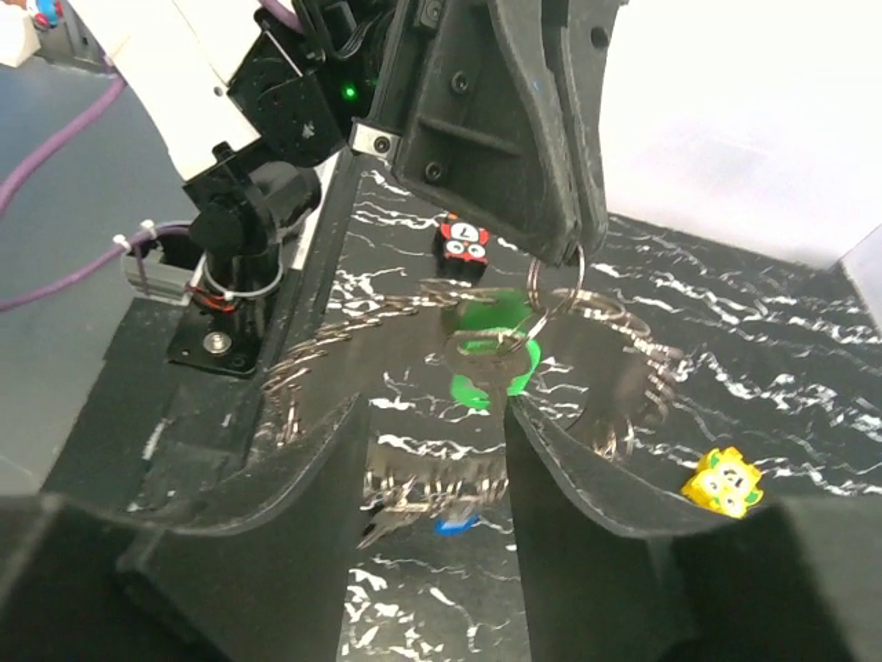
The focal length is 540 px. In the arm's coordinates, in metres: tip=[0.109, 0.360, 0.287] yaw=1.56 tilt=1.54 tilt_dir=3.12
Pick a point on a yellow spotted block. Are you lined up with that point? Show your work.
Yellow spotted block: at (724, 483)
Where the gripper would land if it went straight down: (328, 616)
Error right in the picture ≈ 0.330 m
Error up in the picture ≈ 0.119 m
Picture right, in the arm's axes = (cos(yaw), sin(yaw)) = (cos(1.56), sin(1.56)) = (0.011, 1.000)
Picture up, in the arm's axes = (-sin(yaw), cos(yaw)) = (-1.000, 0.011)
Move = error right * picture right + error up * picture up = 0.330 * (0.011, 1.000) + 0.119 * (-1.000, 0.011) = (-0.115, 0.331) m
Target = tip + move = (0.109, 0.360) + (-0.115, 0.331) = (-0.006, 0.691) m
Length of the move = sqrt((-0.115)^2 + 0.331^2) = 0.350 m
Lined up (within 0.02 m)? 0.350 >= 0.02, so no
